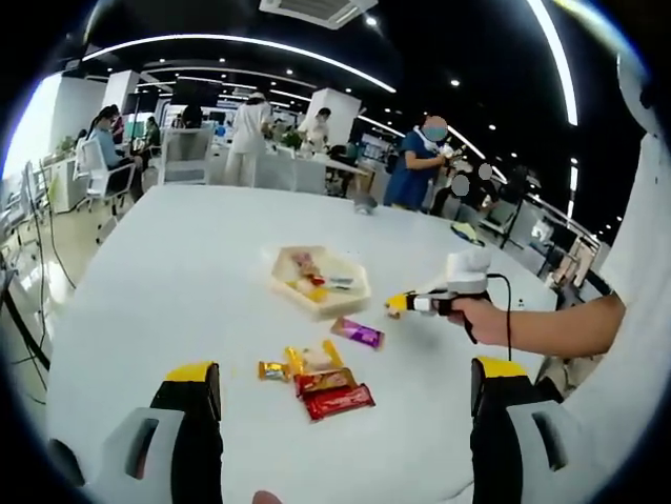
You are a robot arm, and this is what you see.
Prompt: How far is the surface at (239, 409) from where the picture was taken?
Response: 19.4 cm

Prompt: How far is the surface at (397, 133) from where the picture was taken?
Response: 531.6 cm

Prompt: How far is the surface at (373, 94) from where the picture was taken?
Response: 447.7 cm

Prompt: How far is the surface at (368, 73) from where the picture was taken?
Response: 318.9 cm

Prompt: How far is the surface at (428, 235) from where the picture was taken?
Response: 107.7 cm

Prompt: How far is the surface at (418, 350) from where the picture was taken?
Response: 36.0 cm

